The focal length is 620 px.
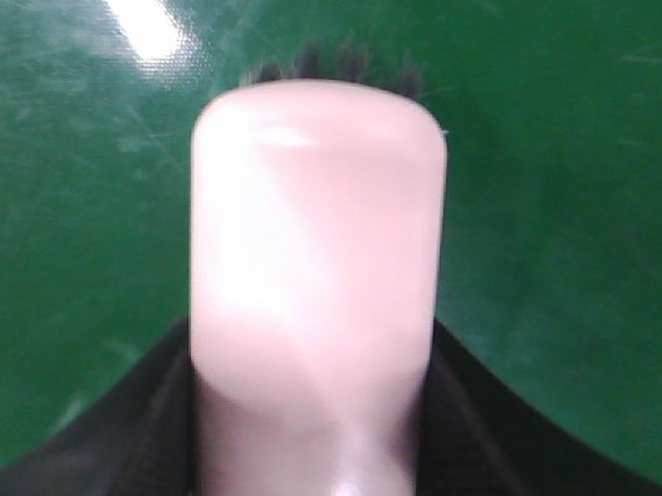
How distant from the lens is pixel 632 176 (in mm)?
179

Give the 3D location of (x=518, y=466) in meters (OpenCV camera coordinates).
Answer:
(0.022, 0.026, 0.078)

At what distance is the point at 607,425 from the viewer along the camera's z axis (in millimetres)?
209

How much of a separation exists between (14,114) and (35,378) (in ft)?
0.283

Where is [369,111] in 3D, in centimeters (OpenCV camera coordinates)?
(0.6, -2.1, 9.5)

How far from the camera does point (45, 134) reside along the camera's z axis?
173mm

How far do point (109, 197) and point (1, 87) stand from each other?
0.042 metres

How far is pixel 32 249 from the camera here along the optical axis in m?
0.187

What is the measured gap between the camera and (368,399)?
0.089 metres

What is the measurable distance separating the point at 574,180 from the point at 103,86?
0.134 m

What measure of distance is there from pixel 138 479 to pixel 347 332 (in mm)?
36

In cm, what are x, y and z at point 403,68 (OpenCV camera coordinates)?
(2.0, -4.8, 16.6)

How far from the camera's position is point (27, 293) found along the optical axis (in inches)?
7.57

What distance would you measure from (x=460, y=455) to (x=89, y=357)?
0.145 m

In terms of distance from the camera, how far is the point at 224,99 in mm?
99

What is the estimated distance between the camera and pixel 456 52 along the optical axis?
0.546 feet

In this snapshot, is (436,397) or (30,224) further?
(30,224)

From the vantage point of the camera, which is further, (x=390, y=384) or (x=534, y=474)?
(x=390, y=384)

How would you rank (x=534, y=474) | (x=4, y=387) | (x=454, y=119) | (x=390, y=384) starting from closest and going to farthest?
1. (x=534, y=474)
2. (x=390, y=384)
3. (x=454, y=119)
4. (x=4, y=387)

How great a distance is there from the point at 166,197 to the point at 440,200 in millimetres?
101

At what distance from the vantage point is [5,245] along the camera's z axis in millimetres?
187

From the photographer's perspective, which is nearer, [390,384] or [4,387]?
[390,384]

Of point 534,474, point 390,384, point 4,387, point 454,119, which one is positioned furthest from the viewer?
point 4,387
